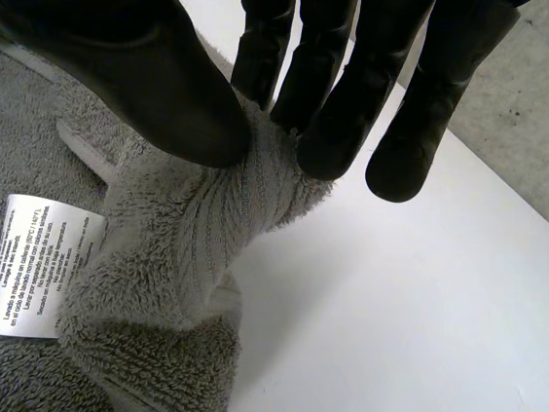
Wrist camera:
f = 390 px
The spot at (301, 411) and the spot at (380, 278): which is further from the camera?
The spot at (380, 278)
How far back is the spot at (497, 120) relative to the spot at (341, 255), as seen by the camera? [cm] Round it.
28 centimetres
Which of the spot at (502, 189) and the spot at (286, 393) is the camera farther from?
The spot at (502, 189)
Range to the spot at (408, 286)? [cm] Round it.
28 centimetres
Please compute the straight-line distance between the spot at (502, 189) and the spot at (286, 393). [cm] Round it.
48 centimetres
How far is the spot at (380, 278) to the spot at (301, 411)? [cm] Round it.
12 centimetres
